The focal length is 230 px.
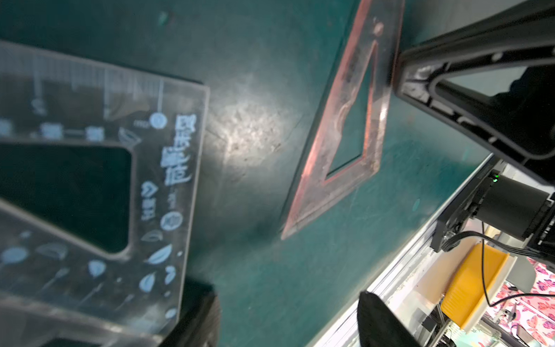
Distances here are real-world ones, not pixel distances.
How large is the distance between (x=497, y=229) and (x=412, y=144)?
268mm

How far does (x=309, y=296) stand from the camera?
0.15 m

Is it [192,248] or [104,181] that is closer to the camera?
[104,181]

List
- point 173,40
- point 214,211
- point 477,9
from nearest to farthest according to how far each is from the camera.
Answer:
point 173,40, point 214,211, point 477,9

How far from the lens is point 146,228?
0.07 m

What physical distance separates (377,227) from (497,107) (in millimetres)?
96

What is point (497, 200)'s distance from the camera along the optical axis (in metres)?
0.28

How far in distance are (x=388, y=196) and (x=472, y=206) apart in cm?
22.6

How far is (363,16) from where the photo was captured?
0.08 m

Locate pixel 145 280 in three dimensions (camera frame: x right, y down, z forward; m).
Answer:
(-0.041, 0.031, 0.075)

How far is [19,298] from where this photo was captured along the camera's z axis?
2.28 inches

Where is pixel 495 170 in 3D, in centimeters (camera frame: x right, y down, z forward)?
(28.9, -0.3, 29.6)

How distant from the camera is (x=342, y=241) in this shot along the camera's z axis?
5.65 inches

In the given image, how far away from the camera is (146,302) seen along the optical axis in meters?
0.08

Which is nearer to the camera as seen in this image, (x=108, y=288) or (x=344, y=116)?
(x=108, y=288)

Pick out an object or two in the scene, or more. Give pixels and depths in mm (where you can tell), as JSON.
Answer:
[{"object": "pinkish set square", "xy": [342, 133], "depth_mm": 101}, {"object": "clear set square", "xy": [66, 187]}]

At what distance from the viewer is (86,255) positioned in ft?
0.20

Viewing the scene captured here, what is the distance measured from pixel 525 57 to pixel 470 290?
693 mm
